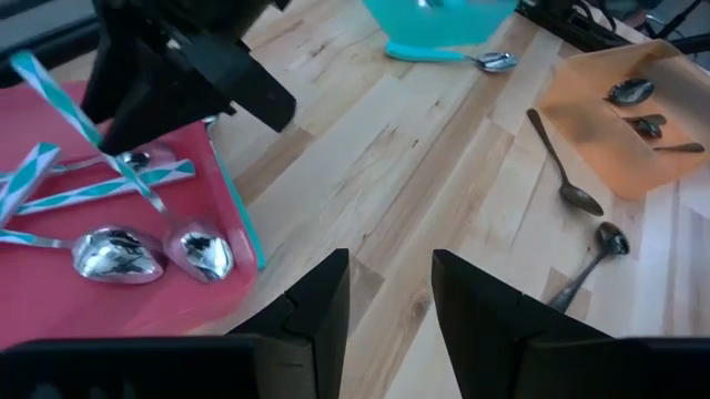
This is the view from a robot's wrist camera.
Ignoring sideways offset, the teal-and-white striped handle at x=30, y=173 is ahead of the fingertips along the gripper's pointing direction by 0.145 metres.
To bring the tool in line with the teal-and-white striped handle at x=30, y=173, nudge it left.
